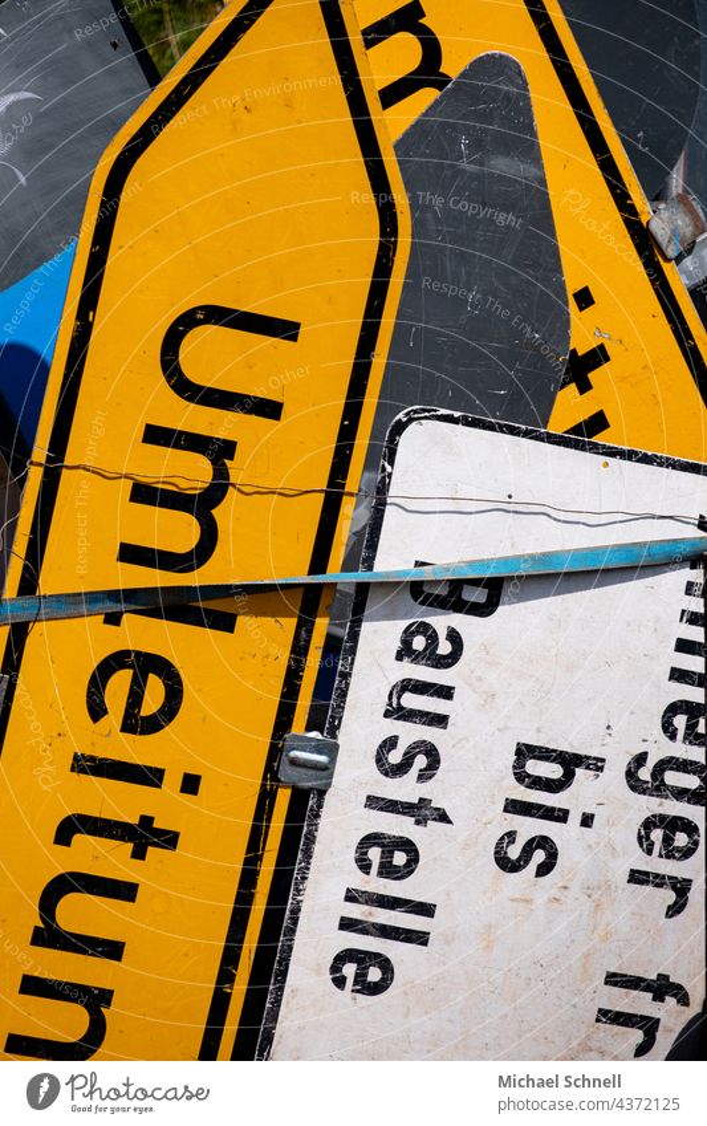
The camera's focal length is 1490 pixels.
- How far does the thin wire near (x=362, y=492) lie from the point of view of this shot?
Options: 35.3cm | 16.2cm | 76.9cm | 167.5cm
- 167.5cm
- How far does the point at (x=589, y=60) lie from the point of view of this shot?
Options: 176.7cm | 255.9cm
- 176.7cm
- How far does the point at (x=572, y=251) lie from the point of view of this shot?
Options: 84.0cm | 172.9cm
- 172.9cm
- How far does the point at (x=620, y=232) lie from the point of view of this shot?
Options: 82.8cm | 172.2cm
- 172.2cm
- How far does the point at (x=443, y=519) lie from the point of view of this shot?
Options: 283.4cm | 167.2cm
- 167.2cm
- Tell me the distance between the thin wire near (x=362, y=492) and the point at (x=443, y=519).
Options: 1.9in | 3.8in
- 3.8in
